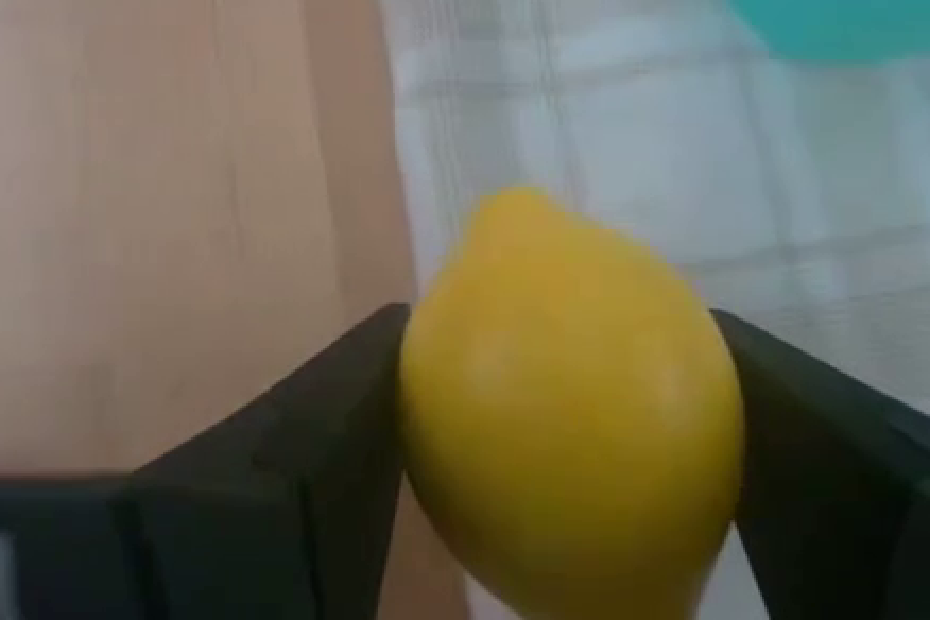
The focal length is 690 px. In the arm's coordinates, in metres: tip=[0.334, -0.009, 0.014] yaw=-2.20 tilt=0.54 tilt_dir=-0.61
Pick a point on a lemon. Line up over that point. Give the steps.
Lemon: at (574, 429)
Where the gripper would land: (560, 348)
Error right in the picture: about -0.001 m
Error up in the picture: about -0.008 m
Picture right, in the arm's axes = (cos(yaw), sin(yaw)) = (cos(-2.20), sin(-2.20)) = (-0.589, -0.808)
Picture up, in the arm's axes = (-sin(yaw), cos(yaw)) = (0.808, -0.589)
Move = error right * picture right + error up * picture up = -0.001 * (-0.589, -0.808) + (-0.008) * (0.808, -0.589) = (-0.006, 0.006) m
Target = tip + move = (0.334, -0.009) + (-0.006, 0.006) = (0.328, -0.003) m
Distance to move = sqrt((-0.006)^2 + 0.006^2) = 0.008 m
Lined up to begin with (within 0.02 m)? 0.008 < 0.02, so yes
